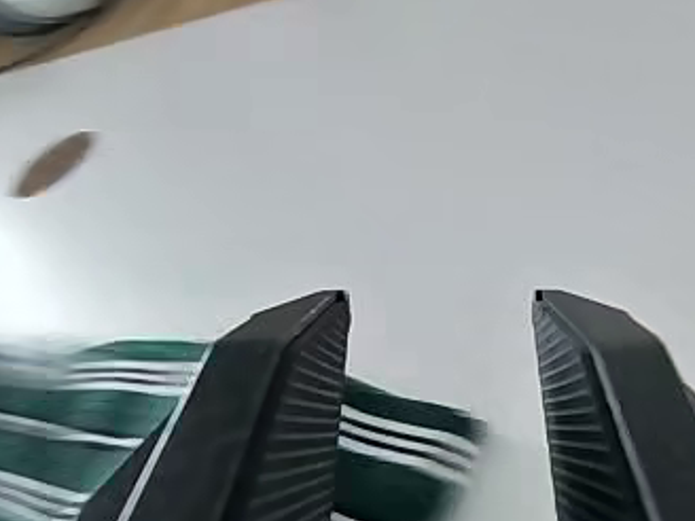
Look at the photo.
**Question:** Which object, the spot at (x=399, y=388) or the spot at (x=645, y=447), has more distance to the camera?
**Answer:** the spot at (x=399, y=388)

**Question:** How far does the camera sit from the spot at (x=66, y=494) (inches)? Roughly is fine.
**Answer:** 8 in

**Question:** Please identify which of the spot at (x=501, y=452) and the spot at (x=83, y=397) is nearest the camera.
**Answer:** the spot at (x=501, y=452)

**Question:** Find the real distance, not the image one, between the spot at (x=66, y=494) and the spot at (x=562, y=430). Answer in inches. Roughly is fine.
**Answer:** 7 in

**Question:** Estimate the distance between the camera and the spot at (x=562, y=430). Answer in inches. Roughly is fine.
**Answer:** 3 in

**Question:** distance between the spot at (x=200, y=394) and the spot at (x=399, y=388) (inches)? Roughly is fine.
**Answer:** 4 in

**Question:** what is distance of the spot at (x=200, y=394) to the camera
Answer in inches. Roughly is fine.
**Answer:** 3 in

